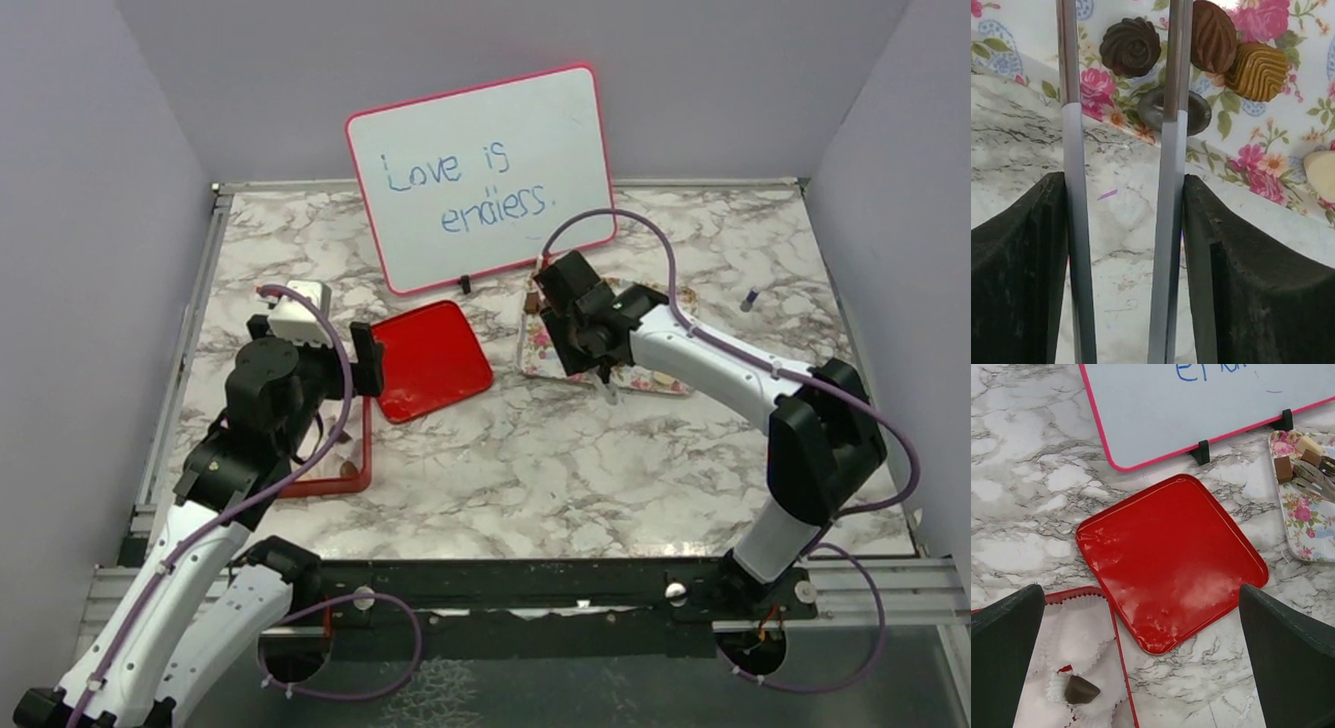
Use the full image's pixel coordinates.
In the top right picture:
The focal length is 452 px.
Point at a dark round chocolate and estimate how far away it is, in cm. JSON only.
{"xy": [1131, 47], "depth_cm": 20.8}
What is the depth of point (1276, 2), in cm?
22.9
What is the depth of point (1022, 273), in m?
0.089
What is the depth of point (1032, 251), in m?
0.096
